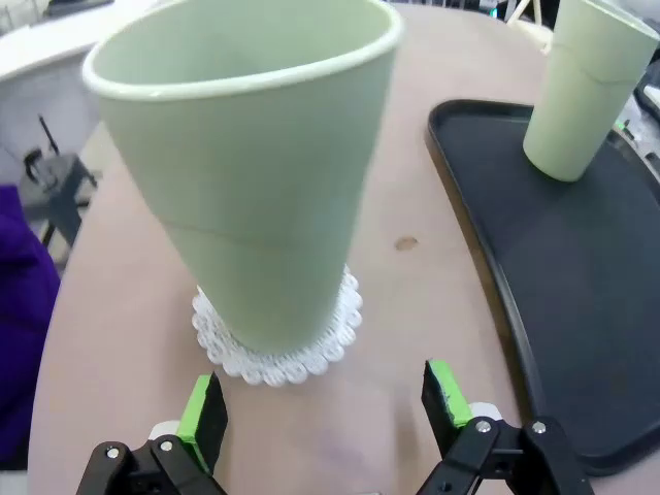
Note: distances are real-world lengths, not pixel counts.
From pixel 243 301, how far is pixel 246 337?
0.147 ft

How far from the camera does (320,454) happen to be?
163 mm

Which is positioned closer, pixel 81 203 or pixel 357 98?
pixel 357 98

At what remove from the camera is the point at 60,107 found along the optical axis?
2.138 metres

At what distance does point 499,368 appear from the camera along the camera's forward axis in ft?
0.616

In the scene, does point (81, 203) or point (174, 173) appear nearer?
point (174, 173)

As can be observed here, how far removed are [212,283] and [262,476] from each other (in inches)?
3.97

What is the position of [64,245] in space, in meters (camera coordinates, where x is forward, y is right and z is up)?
(1.222, -1.045, 0.027)

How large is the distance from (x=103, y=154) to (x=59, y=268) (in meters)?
0.849

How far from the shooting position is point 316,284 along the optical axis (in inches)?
5.28

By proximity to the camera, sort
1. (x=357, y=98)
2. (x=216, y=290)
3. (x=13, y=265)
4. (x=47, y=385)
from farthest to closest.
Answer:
(x=13, y=265) → (x=47, y=385) → (x=216, y=290) → (x=357, y=98)

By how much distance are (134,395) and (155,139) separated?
0.527 feet

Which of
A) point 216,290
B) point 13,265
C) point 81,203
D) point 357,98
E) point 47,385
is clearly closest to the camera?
point 357,98

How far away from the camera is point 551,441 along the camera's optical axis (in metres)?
0.081

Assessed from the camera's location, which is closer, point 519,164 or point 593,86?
point 593,86

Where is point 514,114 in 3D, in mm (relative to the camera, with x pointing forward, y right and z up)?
(334, 191, 142)

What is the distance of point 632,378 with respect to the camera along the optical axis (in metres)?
0.174

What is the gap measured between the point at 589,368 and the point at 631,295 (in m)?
0.083

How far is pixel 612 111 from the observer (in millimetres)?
212

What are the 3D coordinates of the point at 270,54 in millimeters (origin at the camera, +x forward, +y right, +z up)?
(121, -21, 72)

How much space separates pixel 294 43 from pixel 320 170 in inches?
2.51

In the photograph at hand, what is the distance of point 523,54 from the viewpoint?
18.32 inches

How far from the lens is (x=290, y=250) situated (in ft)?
0.354
